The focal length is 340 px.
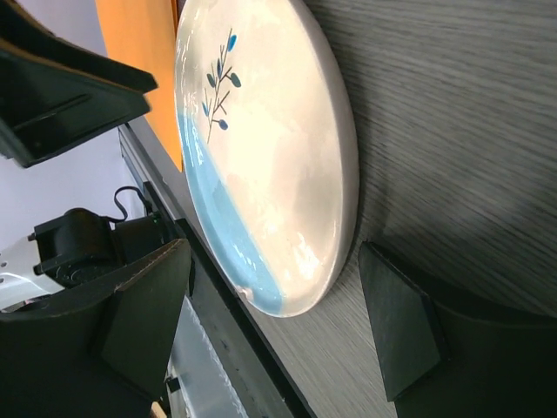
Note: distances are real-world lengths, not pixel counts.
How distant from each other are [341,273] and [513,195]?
0.09 meters

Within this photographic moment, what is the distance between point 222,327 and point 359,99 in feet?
1.02

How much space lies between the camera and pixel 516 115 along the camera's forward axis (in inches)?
3.56

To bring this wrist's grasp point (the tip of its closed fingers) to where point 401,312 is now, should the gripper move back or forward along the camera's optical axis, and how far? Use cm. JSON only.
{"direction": "back", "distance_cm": 4.8}

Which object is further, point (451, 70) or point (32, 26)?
point (32, 26)

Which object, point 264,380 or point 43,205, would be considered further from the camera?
point 43,205

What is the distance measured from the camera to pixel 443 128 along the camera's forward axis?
10.9cm

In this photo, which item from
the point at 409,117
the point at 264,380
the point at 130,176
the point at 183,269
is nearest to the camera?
the point at 409,117

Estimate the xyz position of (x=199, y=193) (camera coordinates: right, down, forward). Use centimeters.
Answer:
(-7.1, -1.3, 30.1)

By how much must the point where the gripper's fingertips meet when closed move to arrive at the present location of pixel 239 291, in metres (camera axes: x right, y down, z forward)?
(-0.028, 0.045, 0.109)

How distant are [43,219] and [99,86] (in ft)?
2.02

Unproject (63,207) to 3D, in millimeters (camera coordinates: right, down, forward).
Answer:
(-452, -2, 704)

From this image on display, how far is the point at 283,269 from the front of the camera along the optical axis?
0.21m

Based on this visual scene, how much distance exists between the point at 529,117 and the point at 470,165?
2.0 centimetres

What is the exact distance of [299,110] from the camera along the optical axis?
15.7 cm

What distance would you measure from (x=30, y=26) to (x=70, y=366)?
28.2cm

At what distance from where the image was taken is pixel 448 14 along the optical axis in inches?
3.90

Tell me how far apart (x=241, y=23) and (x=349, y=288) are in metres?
0.15

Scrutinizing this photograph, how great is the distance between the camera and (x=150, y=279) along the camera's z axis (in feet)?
0.35

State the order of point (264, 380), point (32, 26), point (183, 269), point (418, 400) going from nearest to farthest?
1. point (418, 400)
2. point (183, 269)
3. point (32, 26)
4. point (264, 380)

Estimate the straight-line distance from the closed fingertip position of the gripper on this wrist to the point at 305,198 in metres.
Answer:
0.04

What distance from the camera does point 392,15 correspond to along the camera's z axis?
0.12m

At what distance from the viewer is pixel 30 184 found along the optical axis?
0.64 metres

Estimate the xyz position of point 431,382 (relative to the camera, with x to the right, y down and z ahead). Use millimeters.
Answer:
(37, 42, 82)

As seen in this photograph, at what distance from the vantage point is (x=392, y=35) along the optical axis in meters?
0.12

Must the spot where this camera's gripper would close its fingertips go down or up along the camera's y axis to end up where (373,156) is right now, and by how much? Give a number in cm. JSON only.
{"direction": "up", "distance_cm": 3.9}

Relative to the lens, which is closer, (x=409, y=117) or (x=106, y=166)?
(x=409, y=117)
